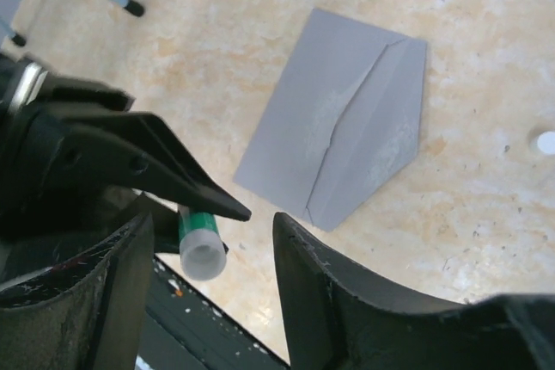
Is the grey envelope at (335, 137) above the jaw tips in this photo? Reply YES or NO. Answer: YES
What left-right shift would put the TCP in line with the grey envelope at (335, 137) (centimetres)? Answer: 12.7 centimetres to the right
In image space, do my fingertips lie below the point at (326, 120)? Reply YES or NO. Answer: YES
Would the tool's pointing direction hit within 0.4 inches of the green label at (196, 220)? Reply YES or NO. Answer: NO
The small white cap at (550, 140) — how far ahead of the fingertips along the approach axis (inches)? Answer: 5.5 inches
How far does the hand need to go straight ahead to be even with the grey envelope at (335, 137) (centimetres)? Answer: 20.6 centimetres
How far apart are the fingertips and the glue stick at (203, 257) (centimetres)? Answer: 1.9 centimetres
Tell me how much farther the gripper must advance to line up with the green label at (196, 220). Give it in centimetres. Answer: 1.3 centimetres
